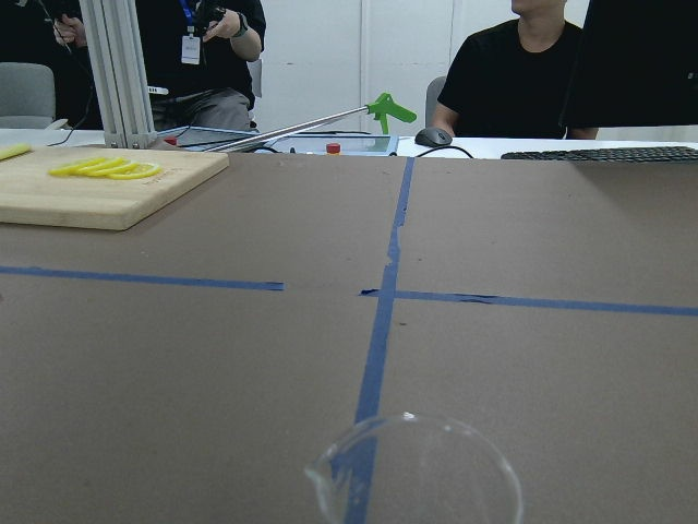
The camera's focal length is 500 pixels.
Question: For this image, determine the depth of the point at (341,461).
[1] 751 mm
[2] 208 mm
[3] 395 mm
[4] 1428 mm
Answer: 2

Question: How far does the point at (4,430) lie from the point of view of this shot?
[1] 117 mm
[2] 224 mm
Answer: 2

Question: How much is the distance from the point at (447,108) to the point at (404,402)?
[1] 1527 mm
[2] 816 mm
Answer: 1

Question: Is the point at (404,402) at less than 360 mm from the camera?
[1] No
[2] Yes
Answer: 2

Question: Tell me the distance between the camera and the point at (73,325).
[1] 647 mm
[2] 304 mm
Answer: 2

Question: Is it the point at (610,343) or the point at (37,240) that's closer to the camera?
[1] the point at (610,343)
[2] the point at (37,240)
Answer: 1

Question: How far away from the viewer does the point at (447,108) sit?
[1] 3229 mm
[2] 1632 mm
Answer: 2

